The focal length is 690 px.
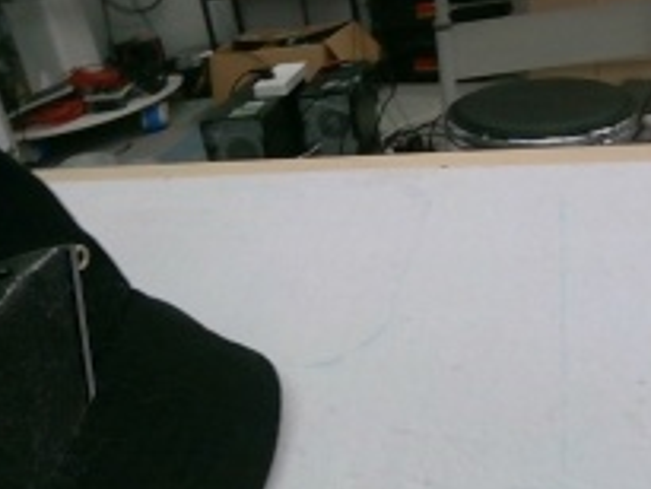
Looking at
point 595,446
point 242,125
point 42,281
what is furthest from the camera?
point 242,125

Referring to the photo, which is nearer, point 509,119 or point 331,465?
point 331,465

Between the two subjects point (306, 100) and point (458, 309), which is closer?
point (458, 309)

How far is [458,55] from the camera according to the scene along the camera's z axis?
6.239ft

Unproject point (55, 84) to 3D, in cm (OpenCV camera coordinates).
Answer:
(-121.4, -72.1, 308.3)

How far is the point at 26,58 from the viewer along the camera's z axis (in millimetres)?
3054

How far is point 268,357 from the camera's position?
0.289m

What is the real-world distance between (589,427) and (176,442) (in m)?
0.135

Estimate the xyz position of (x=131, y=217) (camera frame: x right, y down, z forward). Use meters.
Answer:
(-0.126, -0.018, 0.447)

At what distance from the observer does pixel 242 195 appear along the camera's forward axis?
45.2 cm

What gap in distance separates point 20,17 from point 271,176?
295.1cm

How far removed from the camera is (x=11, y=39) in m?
3.007

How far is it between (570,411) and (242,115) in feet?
4.984

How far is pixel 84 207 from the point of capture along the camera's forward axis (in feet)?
1.563

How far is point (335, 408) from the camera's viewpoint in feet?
0.837

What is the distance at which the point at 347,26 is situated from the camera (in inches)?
111.21

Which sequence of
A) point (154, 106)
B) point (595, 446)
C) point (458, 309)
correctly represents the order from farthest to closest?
point (154, 106), point (458, 309), point (595, 446)

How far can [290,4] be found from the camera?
11.240 ft

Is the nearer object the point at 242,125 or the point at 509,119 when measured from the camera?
the point at 509,119

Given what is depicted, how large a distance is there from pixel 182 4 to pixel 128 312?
11.707 feet

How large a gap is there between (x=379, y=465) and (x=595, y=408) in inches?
3.00

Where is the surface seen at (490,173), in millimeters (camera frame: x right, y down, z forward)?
(100, -43, 420)

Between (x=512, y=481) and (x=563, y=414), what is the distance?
35 millimetres
